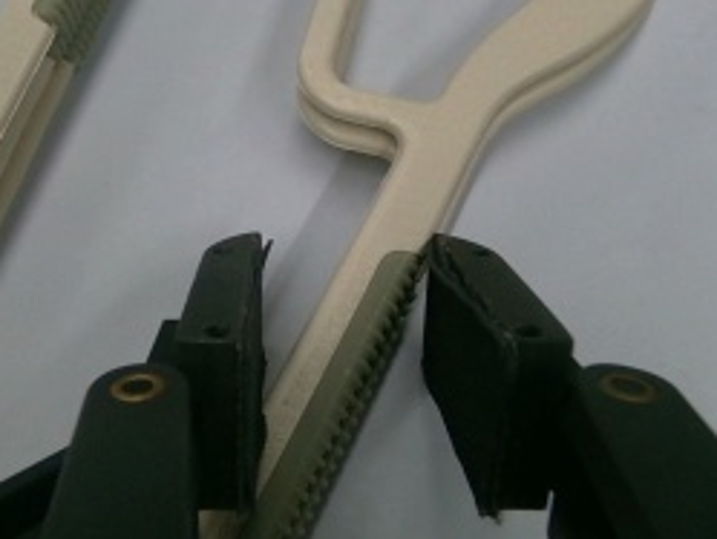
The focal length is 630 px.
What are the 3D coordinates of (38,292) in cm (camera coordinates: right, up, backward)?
(-5.7, -0.4, -10.6)

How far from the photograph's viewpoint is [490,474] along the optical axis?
74 millimetres

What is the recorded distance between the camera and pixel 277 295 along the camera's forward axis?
0.370 feet

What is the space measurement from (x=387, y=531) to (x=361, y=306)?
0.124 ft

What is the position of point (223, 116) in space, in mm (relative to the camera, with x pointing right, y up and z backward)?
(-27, 31, -123)

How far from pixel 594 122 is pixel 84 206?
0.105 meters

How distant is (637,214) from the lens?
0.130 m

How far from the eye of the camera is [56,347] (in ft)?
0.339

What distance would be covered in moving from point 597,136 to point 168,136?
0.088 metres

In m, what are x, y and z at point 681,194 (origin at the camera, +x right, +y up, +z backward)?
(0.064, 0.015, -0.133)

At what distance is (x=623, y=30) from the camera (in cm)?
13.3

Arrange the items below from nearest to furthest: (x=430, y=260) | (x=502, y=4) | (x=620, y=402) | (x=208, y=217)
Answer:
(x=620, y=402) → (x=430, y=260) → (x=208, y=217) → (x=502, y=4)

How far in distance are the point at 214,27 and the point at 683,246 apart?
105 millimetres

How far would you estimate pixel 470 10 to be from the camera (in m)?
0.141

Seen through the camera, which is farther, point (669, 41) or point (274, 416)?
point (669, 41)

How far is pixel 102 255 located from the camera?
11.0 centimetres

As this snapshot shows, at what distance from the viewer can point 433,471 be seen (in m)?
0.108

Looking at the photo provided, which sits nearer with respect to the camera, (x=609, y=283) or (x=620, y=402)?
(x=620, y=402)

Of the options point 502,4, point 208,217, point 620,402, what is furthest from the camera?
point 502,4

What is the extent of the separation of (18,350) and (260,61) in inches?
2.90

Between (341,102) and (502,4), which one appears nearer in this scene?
(341,102)

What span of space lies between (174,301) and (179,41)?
0.057 metres

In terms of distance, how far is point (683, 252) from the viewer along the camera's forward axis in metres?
0.129
